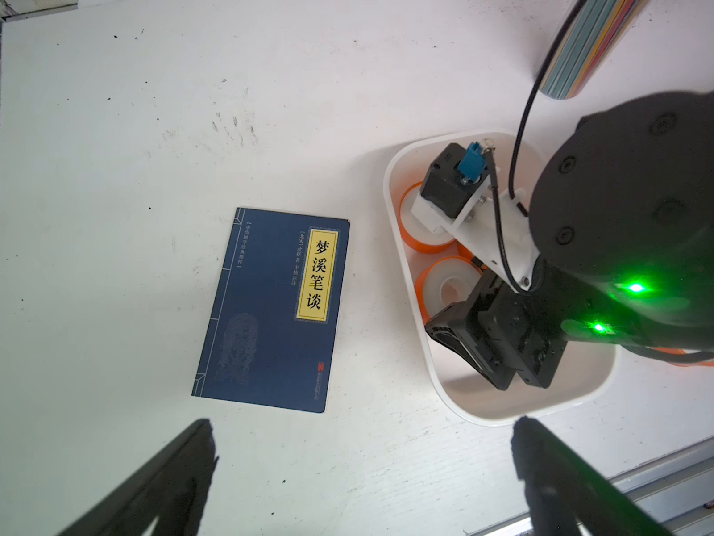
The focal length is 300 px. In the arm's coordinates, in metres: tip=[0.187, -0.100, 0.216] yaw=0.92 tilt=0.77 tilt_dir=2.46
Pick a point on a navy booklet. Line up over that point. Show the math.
Navy booklet: pixel (265, 360)
Where the gripper would land: (365, 387)
Error right in the image: about -0.097 m
Error up in the image: about 0.023 m
Image right, in the arm's axes = (cos(yaw), sin(yaw)) = (cos(0.92), sin(0.92)) = (0.606, 0.796)
Image up, in the arm's axes = (-sin(yaw), cos(yaw)) = (-0.796, 0.606)
Move = error right * image right + error up * image up = -0.097 * (0.606, 0.796) + 0.023 * (-0.796, 0.606) = (-0.077, -0.063) m
New position = tip + move = (0.187, -0.100) + (-0.077, -0.063) = (0.110, -0.163) m
Length of the move = sqrt((-0.077)^2 + (-0.063)^2) = 0.099 m
Lined up already (within 0.02 m)? 0.099 >= 0.02, so no
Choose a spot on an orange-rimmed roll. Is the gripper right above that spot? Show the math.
Orange-rimmed roll: pixel (429, 242)
Where the gripper would land: (365, 387)
Error right in the image: about 0.063 m
Error up in the image: about 0.131 m
Image right, in the arm's axes = (cos(yaw), sin(yaw)) = (cos(0.92), sin(0.92)) = (0.606, 0.796)
Image up, in the arm's axes = (-sin(yaw), cos(yaw)) = (-0.796, 0.606)
Move = error right * image right + error up * image up = 0.063 * (0.606, 0.796) + 0.131 * (-0.796, 0.606) = (-0.066, 0.130) m
New position = tip + move = (0.187, -0.100) + (-0.066, 0.130) = (0.121, 0.030) m
Length of the move = sqrt((-0.066)^2 + 0.130^2) = 0.146 m
Lined up (within 0.02 m)? 0.146 >= 0.02, so no
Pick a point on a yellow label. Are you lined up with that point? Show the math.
Yellow label: pixel (313, 307)
Where the gripper would land: (365, 387)
Error right in the image: about -0.054 m
Error up in the image: about 0.071 m
Image right, in the arm's axes = (cos(yaw), sin(yaw)) = (cos(0.92), sin(0.92)) = (0.606, 0.796)
Image up, in the arm's axes = (-sin(yaw), cos(yaw)) = (-0.796, 0.606)
Move = error right * image right + error up * image up = -0.054 * (0.606, 0.796) + 0.071 * (-0.796, 0.606) = (-0.089, 0.000) m
New position = tip + move = (0.187, -0.100) + (-0.089, 0.000) = (0.098, -0.100) m
Length of the move = sqrt((-0.089)^2 + 0.000^2) = 0.089 m
Lined up (within 0.02 m)? 0.089 >= 0.02, so no
